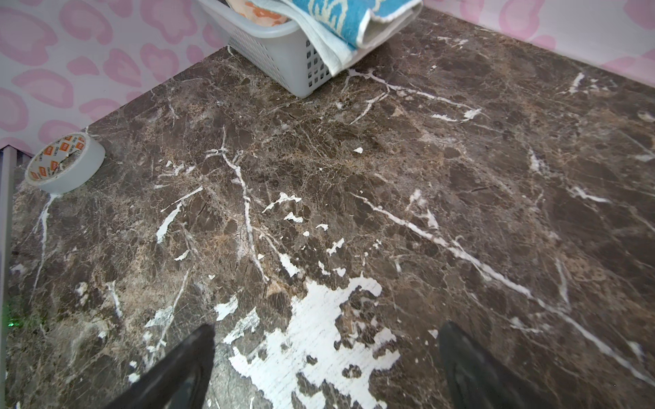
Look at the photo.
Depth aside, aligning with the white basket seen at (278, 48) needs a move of 0.05m to the left and 0.12m up.
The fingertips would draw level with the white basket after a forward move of 0.23m.
